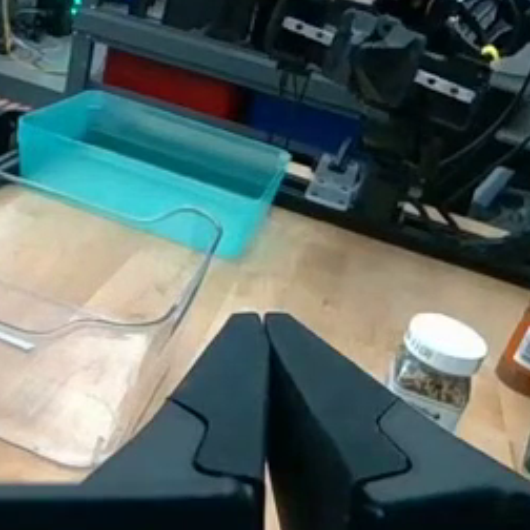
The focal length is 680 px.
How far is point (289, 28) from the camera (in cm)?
60.6
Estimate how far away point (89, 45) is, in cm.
253.1
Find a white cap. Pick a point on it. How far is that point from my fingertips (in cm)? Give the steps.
Where the fingertips would meet: pixel (256, 355), depth ≈ 11.0 cm
White cap: pixel (442, 341), depth ≈ 39.7 cm
Ahead = object depth − fingertip depth = 39.7 − 11.0 = 28.7 cm
Right of the fingertips ≈ 13.6 cm
Down from the fingertips ≈ 4.3 cm
Total distance = √(ahead² + right² + down²) = √(28.7² + 13.6² + 4.3²) = 32.0 cm
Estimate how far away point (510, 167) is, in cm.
118.1
